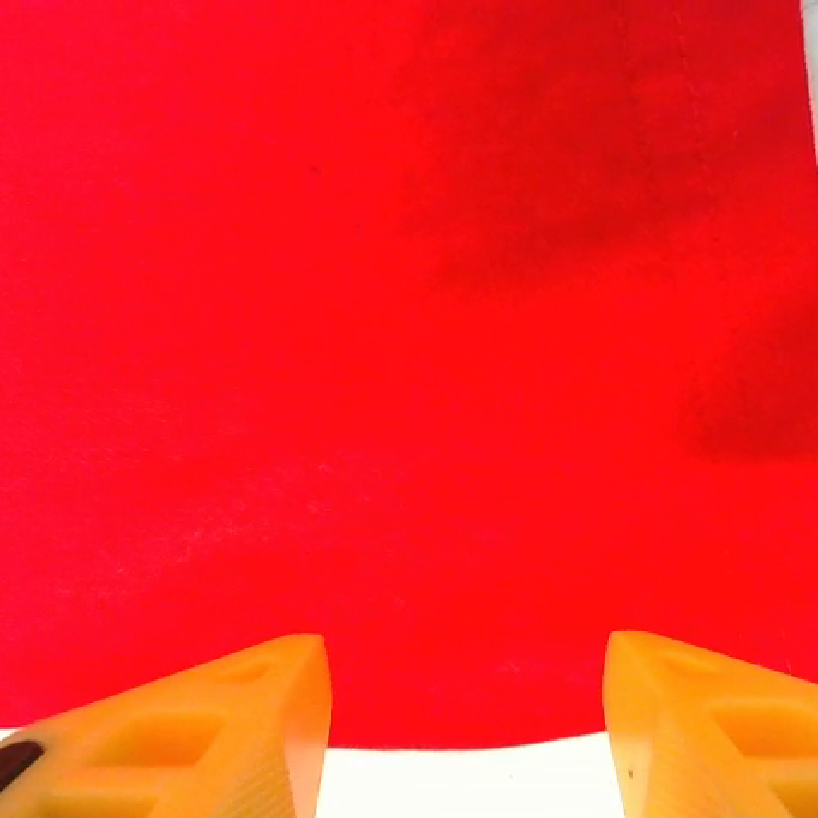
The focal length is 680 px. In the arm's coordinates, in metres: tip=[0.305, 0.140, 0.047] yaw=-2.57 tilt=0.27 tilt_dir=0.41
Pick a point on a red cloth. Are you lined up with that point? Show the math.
Red cloth: at (393, 345)
Spot straight below the gripper: (513, 527)
Gap right in the picture: about -0.022 m
Gap up in the picture: about 0.034 m
Picture right, in the arm's axes = (cos(yaw), sin(yaw)) = (cos(-2.57), sin(-2.57)) = (-0.841, -0.541)
Picture up, in the arm's axes = (-sin(yaw), cos(yaw)) = (0.541, -0.841)
Move = gap right * picture right + gap up * picture up = -0.022 * (-0.841, -0.541) + 0.034 * (0.541, -0.841) = (0.037, -0.017) m
Goal = tip + move = (0.305, 0.140) + (0.037, -0.017) = (0.342, 0.123) m
Length of the move = sqrt(0.037^2 + (-0.017)^2) = 0.041 m
Lined up (within 0.02 m)? 0.041 >= 0.02, so no
